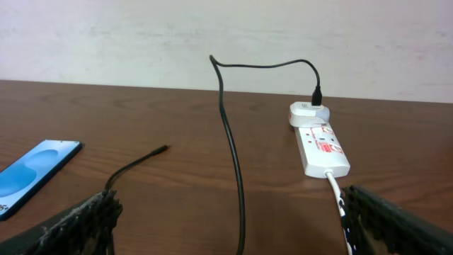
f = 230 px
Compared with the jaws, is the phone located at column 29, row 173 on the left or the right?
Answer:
left
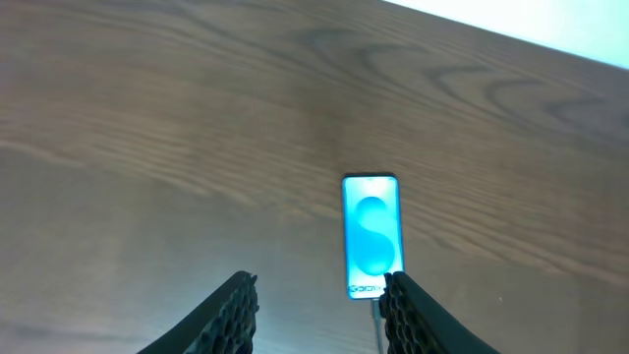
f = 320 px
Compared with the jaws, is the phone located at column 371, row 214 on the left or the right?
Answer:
right
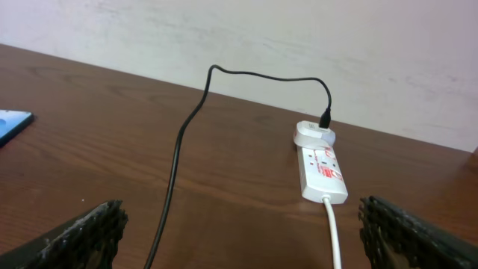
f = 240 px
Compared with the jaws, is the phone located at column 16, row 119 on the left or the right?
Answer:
left
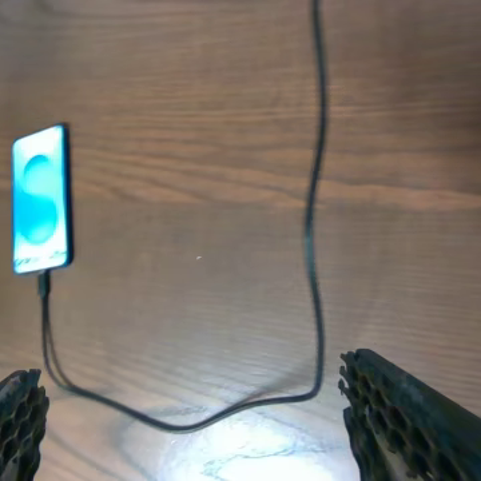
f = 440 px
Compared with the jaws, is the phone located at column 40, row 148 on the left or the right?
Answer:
left
